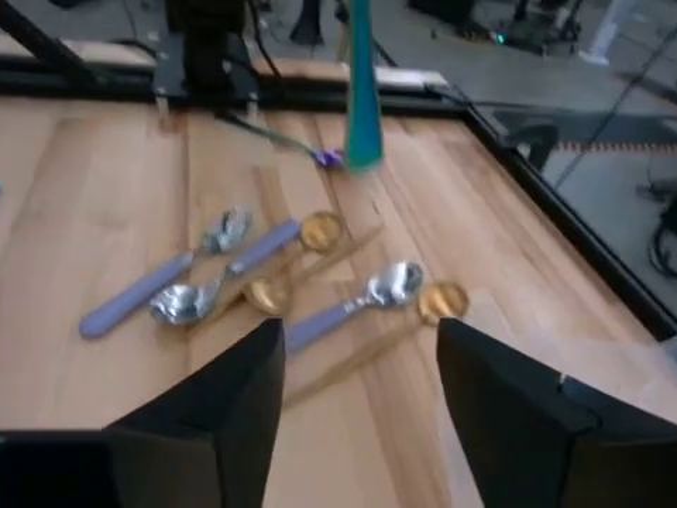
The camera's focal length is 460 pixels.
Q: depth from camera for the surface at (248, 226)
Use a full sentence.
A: In camera coordinates, the surface at (248, 226) has a depth of 405 mm.
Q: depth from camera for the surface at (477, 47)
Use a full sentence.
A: In camera coordinates, the surface at (477, 47) has a depth of 3809 mm.
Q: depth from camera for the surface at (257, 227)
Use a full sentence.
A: In camera coordinates, the surface at (257, 227) has a depth of 410 mm.
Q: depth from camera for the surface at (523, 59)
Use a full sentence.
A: In camera coordinates, the surface at (523, 59) has a depth of 3768 mm.
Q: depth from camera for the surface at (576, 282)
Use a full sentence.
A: In camera coordinates, the surface at (576, 282) has a depth of 439 mm.
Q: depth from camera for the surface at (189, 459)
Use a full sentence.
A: In camera coordinates, the surface at (189, 459) has a depth of 47 mm.
